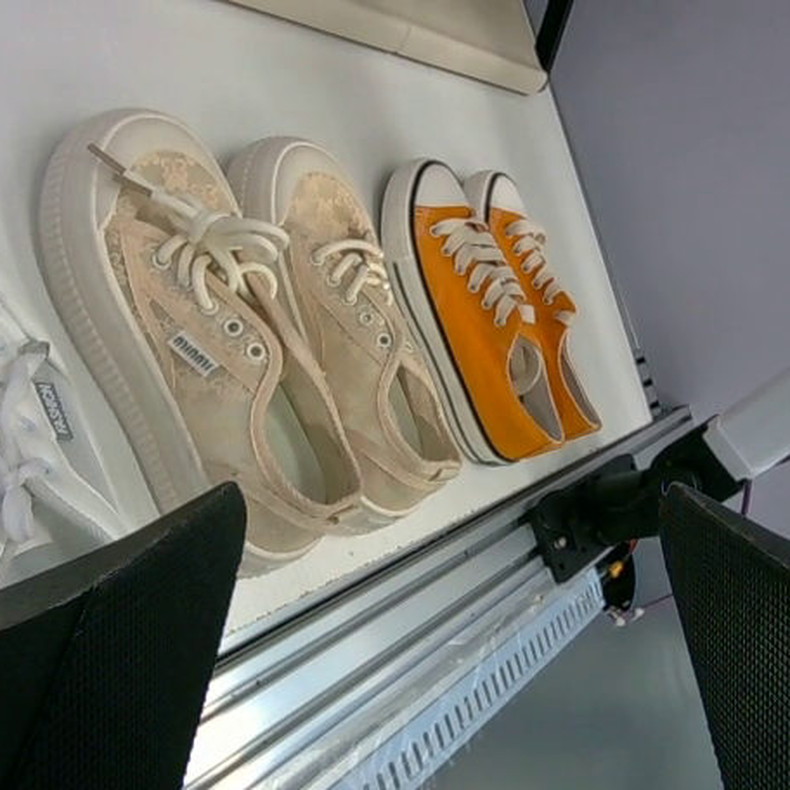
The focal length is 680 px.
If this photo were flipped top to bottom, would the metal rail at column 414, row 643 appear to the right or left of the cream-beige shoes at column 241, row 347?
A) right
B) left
A
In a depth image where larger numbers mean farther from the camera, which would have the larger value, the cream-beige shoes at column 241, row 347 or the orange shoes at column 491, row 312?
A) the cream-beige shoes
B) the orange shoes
B
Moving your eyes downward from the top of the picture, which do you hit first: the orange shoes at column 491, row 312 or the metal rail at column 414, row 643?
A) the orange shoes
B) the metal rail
A
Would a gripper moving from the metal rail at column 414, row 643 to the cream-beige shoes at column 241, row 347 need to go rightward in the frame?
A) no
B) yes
A
